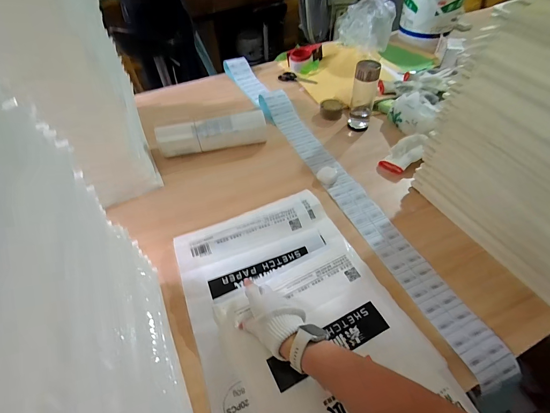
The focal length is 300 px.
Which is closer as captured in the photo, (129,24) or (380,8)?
(380,8)

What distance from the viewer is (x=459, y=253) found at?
618 mm

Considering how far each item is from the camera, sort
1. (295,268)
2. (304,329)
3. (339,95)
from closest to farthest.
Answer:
(304,329), (295,268), (339,95)

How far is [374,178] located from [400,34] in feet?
3.01

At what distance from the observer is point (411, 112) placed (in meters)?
0.84

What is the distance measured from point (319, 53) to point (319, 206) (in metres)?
0.76

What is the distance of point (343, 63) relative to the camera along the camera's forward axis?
1103 millimetres

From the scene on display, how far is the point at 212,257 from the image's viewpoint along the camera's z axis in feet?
1.98

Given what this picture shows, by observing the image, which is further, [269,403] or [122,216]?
[122,216]

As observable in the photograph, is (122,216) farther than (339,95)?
No

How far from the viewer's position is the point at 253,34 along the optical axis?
2526 mm

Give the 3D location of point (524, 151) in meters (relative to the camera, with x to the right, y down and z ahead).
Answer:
(0.393, -0.087, 0.474)

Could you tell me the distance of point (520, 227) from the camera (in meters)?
0.53

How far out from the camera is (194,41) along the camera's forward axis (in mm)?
2045

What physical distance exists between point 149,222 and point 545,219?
92.0 centimetres

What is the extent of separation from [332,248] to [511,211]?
0.32 meters

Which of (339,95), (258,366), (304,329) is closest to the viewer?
(304,329)

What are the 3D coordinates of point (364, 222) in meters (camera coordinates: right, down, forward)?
(0.201, 0.036, 0.677)

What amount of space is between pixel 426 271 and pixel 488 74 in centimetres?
35.9

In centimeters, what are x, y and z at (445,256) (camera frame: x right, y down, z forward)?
(36.2, 10.6, 63.7)

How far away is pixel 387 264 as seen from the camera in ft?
2.00

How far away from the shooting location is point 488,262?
1.910 feet

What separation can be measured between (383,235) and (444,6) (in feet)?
3.41
